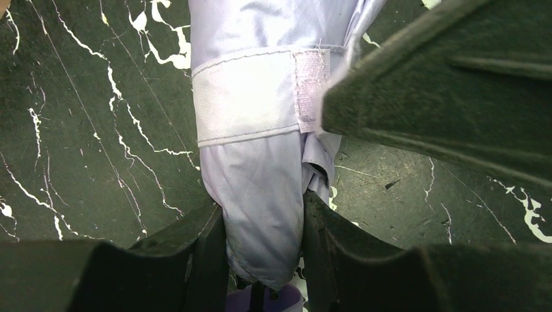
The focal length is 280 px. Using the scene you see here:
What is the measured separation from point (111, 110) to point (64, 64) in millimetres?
36

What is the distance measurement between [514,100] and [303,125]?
58mm

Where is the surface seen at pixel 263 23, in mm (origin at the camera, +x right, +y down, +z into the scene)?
(-2, -43, 89)

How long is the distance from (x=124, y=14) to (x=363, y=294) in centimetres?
17.0

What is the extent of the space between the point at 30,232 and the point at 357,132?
18.8 centimetres

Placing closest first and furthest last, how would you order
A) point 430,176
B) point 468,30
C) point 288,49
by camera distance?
point 468,30
point 288,49
point 430,176

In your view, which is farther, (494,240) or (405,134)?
(494,240)

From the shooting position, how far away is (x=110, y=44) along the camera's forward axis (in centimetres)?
15.0

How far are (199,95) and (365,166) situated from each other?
9.6 centimetres

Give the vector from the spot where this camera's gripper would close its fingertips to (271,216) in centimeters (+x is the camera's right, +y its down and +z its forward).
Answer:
(0.2, 0.4, -4.4)

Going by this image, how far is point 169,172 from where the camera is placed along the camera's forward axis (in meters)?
0.155

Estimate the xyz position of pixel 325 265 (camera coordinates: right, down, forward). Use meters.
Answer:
(0.015, 0.029, 0.076)

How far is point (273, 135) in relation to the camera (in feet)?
0.319

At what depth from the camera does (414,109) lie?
0.070 meters

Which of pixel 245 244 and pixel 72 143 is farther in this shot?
pixel 72 143

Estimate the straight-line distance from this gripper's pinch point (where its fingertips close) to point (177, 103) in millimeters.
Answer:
68

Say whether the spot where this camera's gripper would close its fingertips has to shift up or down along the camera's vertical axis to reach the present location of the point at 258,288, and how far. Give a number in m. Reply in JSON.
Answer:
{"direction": "down", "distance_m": 0.042}

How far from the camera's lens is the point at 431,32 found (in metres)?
0.059

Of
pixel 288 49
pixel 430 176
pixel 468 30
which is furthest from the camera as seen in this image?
pixel 430 176

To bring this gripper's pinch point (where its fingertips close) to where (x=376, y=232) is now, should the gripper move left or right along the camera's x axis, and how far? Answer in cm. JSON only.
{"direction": "right", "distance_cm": 6.0}

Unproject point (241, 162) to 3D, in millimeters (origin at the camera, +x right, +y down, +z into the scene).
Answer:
(-10, 2, 100)

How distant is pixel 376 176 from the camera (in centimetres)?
15.2

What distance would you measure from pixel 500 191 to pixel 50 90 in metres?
0.252

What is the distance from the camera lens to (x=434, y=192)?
152 mm

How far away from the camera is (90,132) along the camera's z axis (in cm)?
15.4

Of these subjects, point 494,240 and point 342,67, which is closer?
point 342,67

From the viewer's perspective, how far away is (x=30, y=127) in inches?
6.11
